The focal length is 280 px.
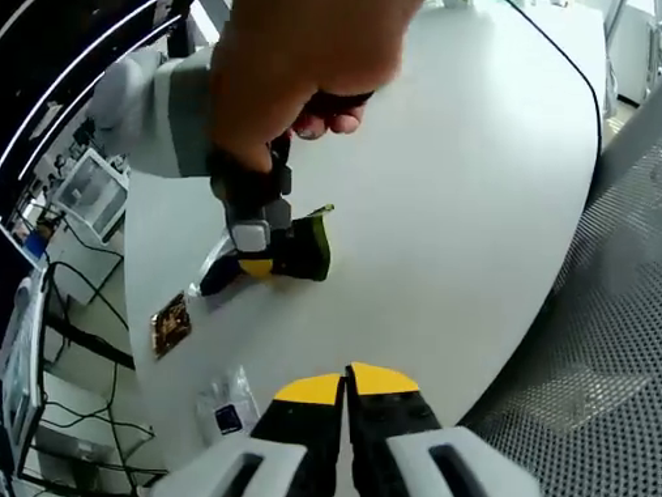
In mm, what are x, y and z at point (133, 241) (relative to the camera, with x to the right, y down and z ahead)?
(-376, -11, 427)

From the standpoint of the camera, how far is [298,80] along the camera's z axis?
0.087 m

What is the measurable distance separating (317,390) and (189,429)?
18.8 centimetres

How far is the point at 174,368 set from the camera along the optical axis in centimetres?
22.5

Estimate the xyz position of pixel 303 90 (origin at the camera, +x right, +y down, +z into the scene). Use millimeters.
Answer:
(-11, -60, 92)

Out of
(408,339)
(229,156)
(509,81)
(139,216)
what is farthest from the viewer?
(139,216)

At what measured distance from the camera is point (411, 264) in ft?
0.642

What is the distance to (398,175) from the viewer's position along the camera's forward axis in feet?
0.829

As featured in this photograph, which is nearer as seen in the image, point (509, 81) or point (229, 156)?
point (229, 156)

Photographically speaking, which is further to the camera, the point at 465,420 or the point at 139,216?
the point at 139,216

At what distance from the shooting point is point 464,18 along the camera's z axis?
1.835ft

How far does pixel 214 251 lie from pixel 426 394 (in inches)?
10.05

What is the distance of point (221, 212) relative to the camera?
33.9cm

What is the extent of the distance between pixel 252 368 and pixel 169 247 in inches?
9.79

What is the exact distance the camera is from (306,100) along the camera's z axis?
3.94 inches

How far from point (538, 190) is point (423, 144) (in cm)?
13.0

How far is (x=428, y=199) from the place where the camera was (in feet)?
0.733

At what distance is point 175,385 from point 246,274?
0.136 metres

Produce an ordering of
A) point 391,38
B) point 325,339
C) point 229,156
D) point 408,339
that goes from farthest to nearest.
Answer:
point 325,339 > point 408,339 > point 229,156 > point 391,38

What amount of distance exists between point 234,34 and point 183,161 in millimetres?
74

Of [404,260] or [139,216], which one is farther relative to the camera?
[139,216]

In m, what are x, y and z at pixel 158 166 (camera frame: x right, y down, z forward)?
(-0.096, -0.044, 0.126)

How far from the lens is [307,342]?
0.632 feet
